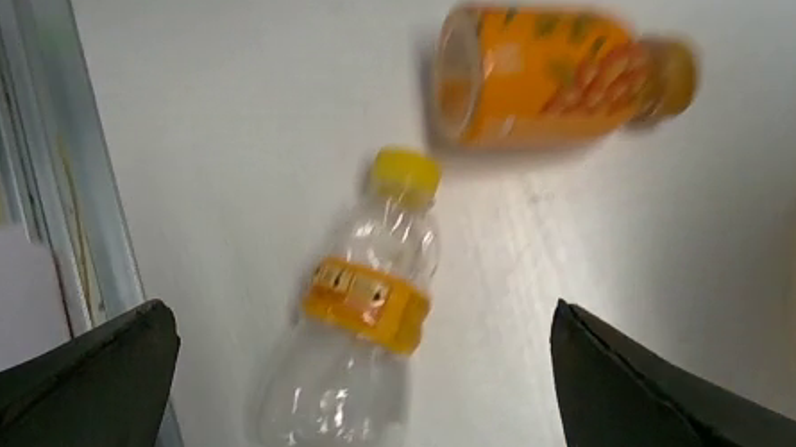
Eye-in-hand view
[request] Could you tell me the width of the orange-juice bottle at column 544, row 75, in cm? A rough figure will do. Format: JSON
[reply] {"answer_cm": 6}
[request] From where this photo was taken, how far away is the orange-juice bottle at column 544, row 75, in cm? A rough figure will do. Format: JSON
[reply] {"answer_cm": 29}
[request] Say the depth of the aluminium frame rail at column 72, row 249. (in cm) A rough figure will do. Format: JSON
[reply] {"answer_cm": 35}
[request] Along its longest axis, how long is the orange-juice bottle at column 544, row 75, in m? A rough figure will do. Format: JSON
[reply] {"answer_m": 0.12}
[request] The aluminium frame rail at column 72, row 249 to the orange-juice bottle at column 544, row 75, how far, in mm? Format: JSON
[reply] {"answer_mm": 240}
